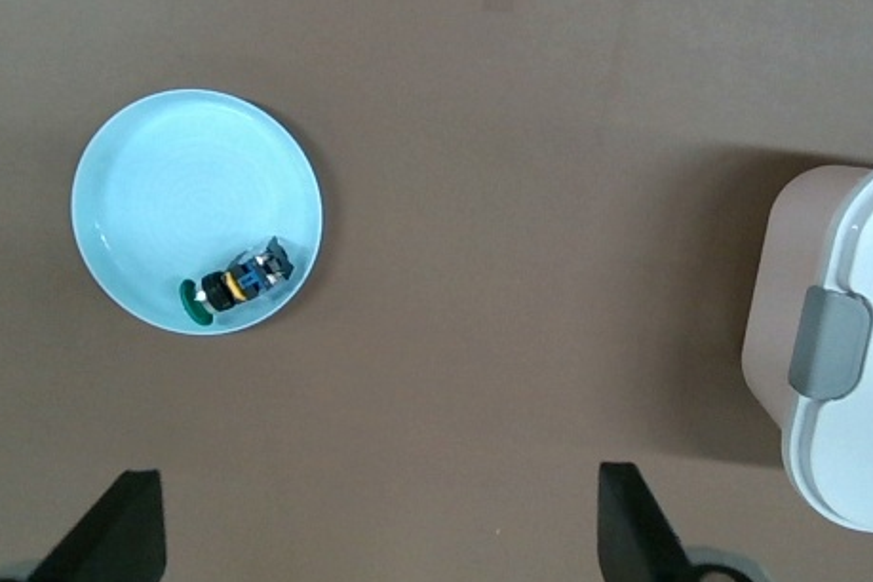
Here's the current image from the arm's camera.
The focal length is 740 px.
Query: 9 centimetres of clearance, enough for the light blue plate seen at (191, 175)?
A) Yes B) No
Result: B)
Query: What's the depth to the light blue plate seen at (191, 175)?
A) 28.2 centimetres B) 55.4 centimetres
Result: B)
